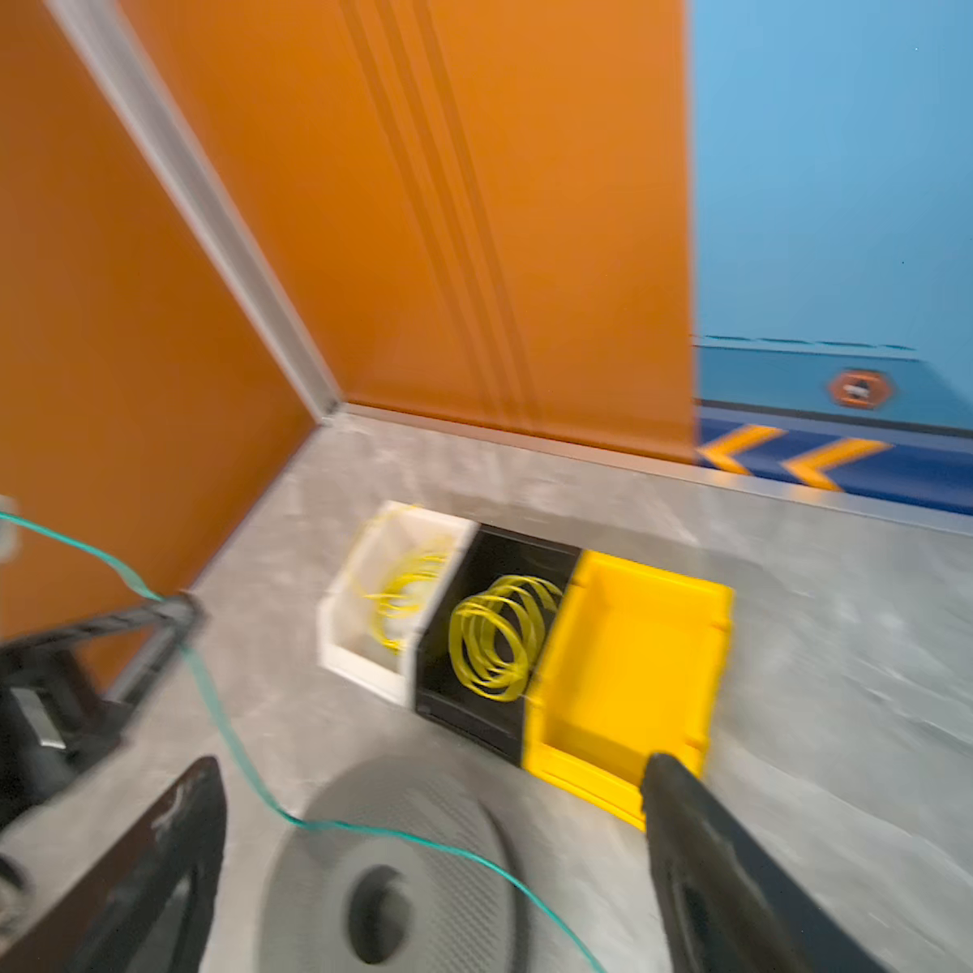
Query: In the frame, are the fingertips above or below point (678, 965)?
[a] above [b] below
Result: a
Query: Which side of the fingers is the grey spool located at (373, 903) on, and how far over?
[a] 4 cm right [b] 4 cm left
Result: b
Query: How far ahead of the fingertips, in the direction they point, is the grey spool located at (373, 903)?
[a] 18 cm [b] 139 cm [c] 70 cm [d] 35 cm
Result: a
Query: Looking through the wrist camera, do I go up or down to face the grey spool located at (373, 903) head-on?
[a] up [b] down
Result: b
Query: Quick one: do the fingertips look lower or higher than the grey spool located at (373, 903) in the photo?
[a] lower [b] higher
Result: b
